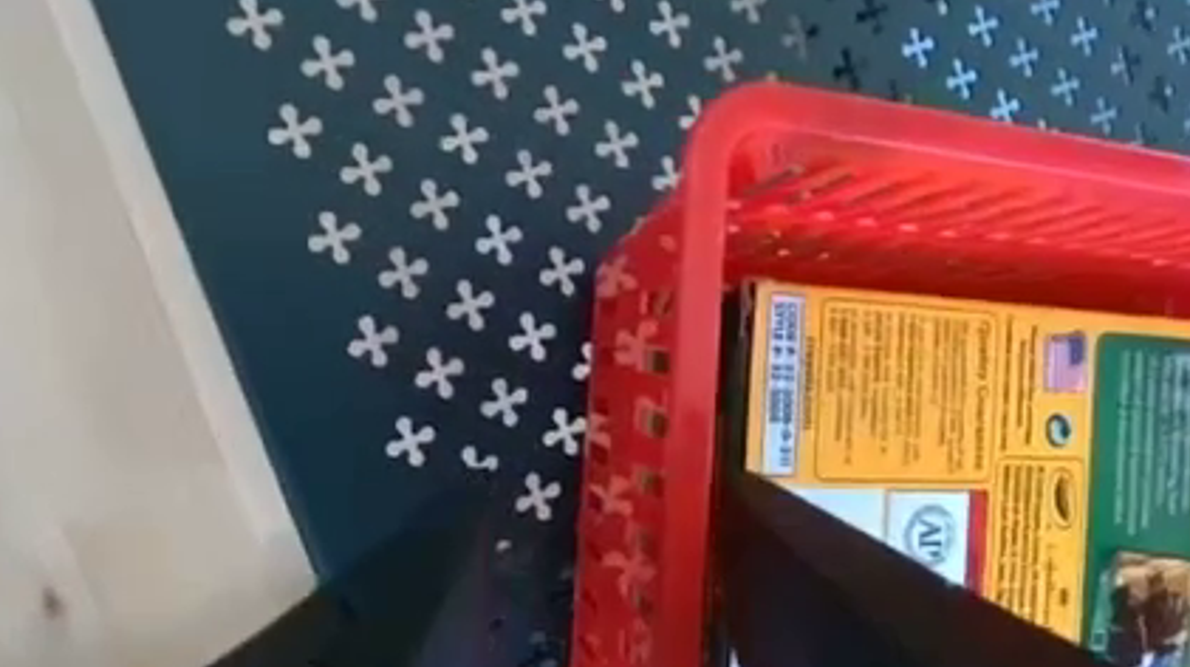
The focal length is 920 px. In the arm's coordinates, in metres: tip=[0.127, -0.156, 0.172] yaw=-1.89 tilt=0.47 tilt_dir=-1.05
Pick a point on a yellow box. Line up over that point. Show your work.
Yellow box: pixel (987, 487)
Where the gripper would land: (619, 507)
Gap right in the picture ~ 0.065 m
Gap up in the picture ~ -0.002 m
Picture right, in the arm's axes = (cos(yaw), sin(yaw)) = (cos(-1.89), sin(-1.89)) = (-0.314, -0.949)
Picture up, in the arm's axes = (-sin(yaw), cos(yaw)) = (0.949, -0.314)
Move = gap right * picture right + gap up * picture up = 0.065 * (-0.314, -0.949) + (-0.002) * (0.949, -0.314) = (-0.022, -0.061) m
Goal = tip + move = (0.127, -0.156) + (-0.022, -0.061) = (0.105, -0.217) m
Distance to move = sqrt((-0.022)**2 + (-0.061)**2) = 0.065 m
Lined up before moving (within 0.02 m)? 0.065 >= 0.02, so no
